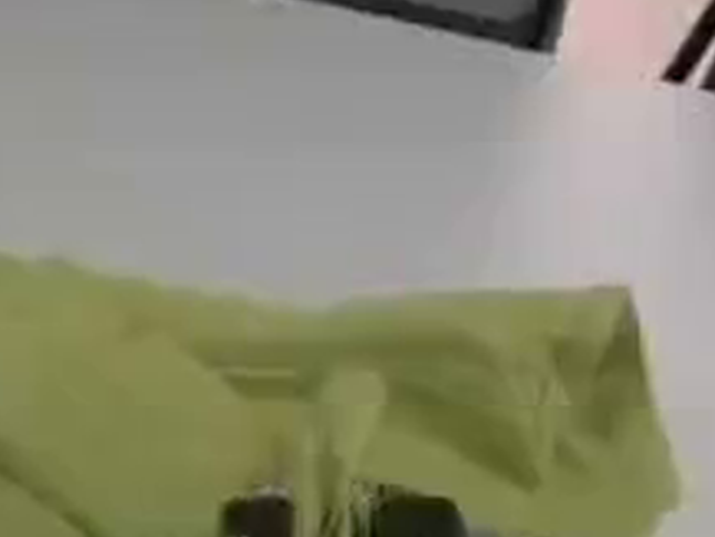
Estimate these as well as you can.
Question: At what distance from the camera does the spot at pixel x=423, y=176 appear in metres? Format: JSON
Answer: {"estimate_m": 0.423}

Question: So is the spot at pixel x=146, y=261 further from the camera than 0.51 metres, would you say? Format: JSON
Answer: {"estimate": false}

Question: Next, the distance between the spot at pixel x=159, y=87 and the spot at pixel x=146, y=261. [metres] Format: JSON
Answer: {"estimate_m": 0.156}

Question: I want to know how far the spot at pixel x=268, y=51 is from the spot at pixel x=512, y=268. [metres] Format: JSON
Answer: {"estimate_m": 0.216}

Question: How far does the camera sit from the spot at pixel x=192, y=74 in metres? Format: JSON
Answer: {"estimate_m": 0.483}

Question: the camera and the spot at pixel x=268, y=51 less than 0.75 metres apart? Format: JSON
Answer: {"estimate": true}

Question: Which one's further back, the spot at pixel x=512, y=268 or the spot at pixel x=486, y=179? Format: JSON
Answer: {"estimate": "spot at pixel x=486, y=179"}

